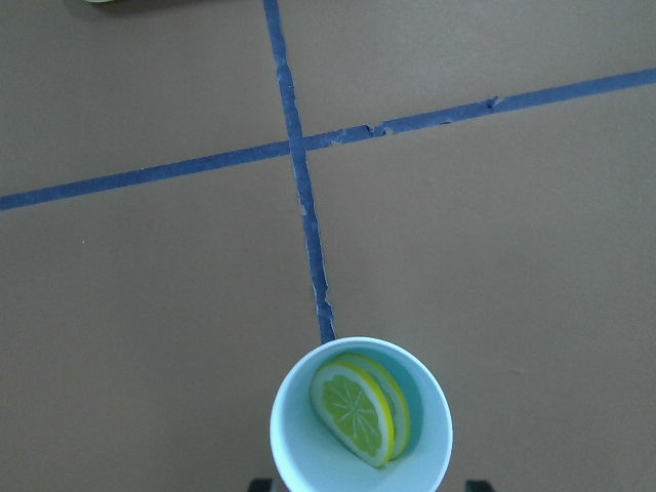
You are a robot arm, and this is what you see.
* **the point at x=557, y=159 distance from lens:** 297 mm
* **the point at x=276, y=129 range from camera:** 315 mm
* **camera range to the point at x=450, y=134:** 305 mm
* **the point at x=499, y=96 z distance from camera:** 306 mm
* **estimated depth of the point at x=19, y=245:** 317 mm
